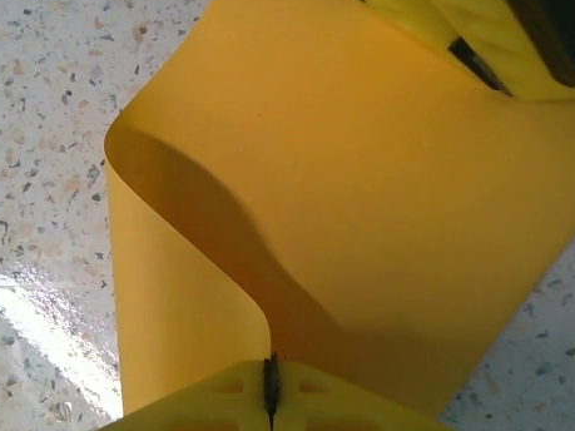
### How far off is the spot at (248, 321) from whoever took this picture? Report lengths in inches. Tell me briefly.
The spot at (248, 321) has a depth from the camera of 3.9 in.

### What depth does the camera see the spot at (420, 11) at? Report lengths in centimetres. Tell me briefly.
In camera coordinates, the spot at (420, 11) has a depth of 9.1 cm.

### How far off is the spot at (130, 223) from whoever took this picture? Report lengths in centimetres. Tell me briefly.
The z-distance from the camera to the spot at (130, 223) is 10.8 cm.

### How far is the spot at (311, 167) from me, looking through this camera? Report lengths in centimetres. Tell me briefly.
The spot at (311, 167) appears at a camera distance of 11.3 cm.

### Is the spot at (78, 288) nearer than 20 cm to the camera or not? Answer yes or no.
yes

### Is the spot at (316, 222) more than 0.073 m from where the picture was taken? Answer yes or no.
yes

